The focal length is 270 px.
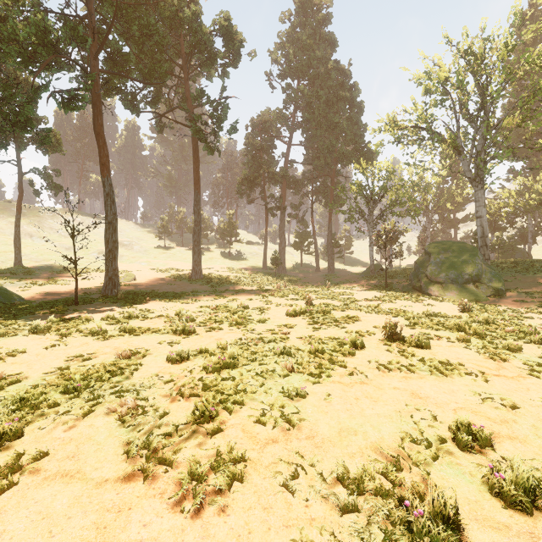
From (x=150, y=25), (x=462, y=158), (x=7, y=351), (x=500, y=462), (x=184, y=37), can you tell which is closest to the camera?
(x=500, y=462)

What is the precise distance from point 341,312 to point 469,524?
11.0 meters

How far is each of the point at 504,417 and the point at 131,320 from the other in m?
12.3

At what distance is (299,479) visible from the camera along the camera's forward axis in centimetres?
350

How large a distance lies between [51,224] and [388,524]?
217 ft

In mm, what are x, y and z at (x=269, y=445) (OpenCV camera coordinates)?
(-19, 2652, 4109)

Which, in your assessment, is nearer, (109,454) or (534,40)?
(109,454)

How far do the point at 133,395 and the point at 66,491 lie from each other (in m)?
2.28

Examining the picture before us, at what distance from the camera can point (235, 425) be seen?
458 cm

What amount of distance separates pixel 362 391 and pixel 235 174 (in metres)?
68.7

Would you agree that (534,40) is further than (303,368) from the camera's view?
Yes

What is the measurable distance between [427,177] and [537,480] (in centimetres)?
4922

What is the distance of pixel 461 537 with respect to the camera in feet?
9.10

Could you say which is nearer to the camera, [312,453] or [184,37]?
[312,453]

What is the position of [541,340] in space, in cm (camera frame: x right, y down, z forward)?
(974, 249, 976)

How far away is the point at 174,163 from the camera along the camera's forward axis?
2904 inches

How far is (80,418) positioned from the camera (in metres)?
4.73

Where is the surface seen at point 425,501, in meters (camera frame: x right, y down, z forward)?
(1.82, 2.71, 3.18)

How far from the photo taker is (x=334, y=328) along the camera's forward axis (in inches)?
428

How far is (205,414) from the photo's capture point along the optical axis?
4672 mm

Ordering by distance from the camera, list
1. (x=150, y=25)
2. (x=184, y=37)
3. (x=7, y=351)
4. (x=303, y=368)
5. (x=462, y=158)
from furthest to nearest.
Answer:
(x=184, y=37) → (x=462, y=158) → (x=150, y=25) → (x=7, y=351) → (x=303, y=368)

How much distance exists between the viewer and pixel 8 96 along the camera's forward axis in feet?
58.9

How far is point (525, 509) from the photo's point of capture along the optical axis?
3094mm
